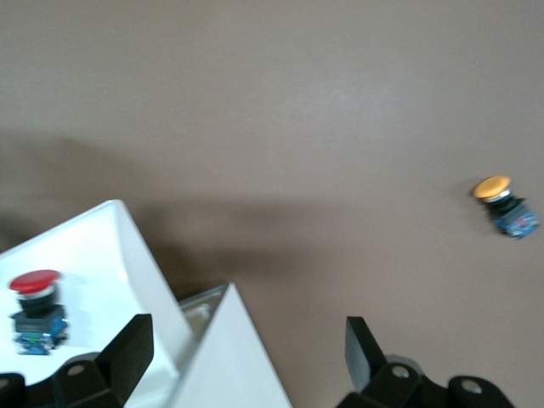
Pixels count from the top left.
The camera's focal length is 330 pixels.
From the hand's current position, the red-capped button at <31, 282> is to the left.
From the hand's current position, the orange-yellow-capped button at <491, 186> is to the right.
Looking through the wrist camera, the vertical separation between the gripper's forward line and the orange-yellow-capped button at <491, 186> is 2.1 in up.
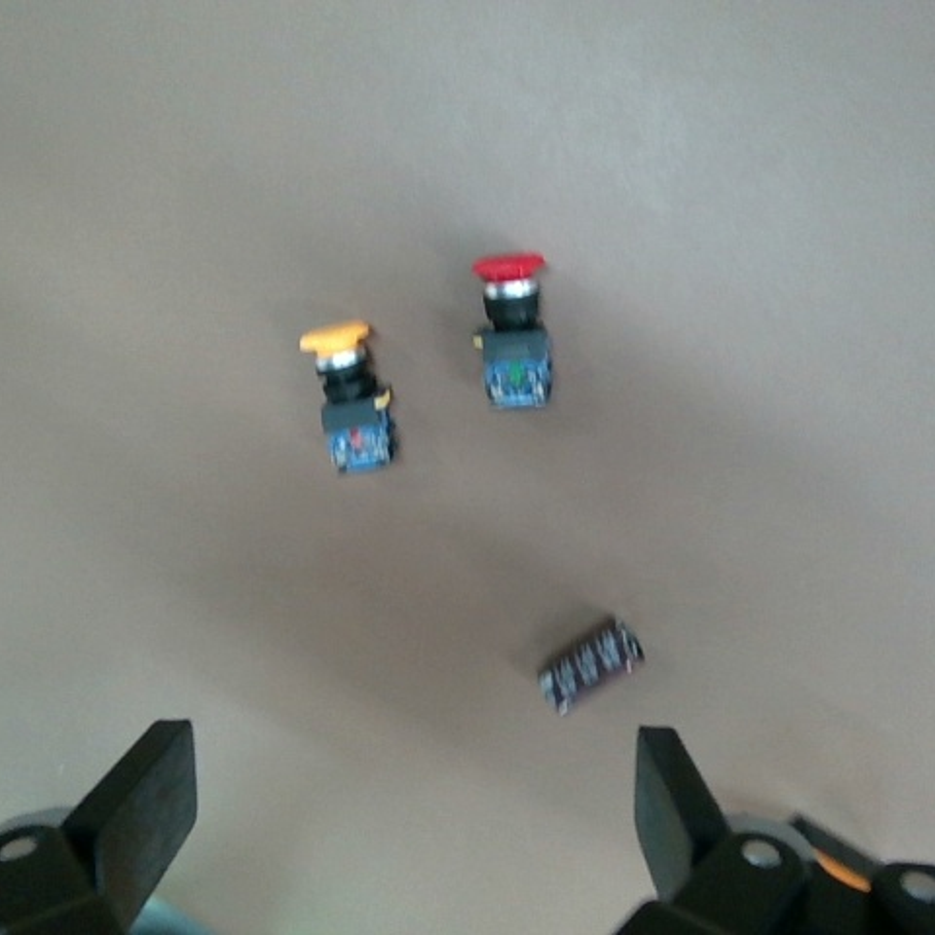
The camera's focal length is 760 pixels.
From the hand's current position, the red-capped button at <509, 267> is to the right.
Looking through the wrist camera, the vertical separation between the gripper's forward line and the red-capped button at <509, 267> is 5.4 in up.
